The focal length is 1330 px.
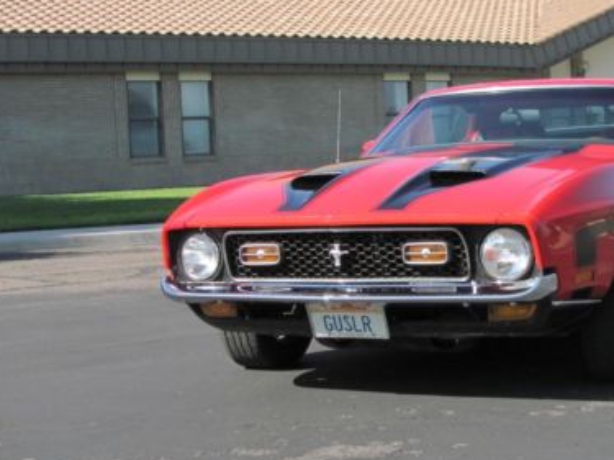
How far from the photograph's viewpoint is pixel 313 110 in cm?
3002

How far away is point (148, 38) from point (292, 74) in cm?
407

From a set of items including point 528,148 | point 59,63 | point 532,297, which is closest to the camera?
point 532,297

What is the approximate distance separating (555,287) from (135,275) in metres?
7.60

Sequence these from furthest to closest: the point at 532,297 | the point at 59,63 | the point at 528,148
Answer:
the point at 59,63
the point at 528,148
the point at 532,297

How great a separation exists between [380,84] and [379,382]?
24.6 metres

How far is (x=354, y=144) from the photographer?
30592mm

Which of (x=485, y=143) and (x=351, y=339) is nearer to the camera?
(x=351, y=339)

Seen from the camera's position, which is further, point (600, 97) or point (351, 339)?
point (600, 97)

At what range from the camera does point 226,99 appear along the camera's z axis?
2899 cm

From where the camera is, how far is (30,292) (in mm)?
11702

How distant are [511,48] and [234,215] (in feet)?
83.3

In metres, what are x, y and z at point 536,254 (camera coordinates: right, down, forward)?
(0.98, 0.10, 5.61)

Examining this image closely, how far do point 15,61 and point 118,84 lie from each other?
2.70 m

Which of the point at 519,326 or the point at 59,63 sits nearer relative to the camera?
the point at 519,326

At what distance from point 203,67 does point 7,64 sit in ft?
14.5

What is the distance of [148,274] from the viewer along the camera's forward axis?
42.2 feet

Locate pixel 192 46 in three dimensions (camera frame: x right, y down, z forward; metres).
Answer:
(-2.33, -3.74, 27.30)

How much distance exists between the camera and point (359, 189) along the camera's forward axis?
6.22 metres

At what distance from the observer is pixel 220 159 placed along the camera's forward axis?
29217mm

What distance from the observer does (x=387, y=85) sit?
31.3m

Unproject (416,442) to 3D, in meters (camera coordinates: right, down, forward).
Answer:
(0.44, 0.86, 5.34)

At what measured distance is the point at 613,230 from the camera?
608 cm
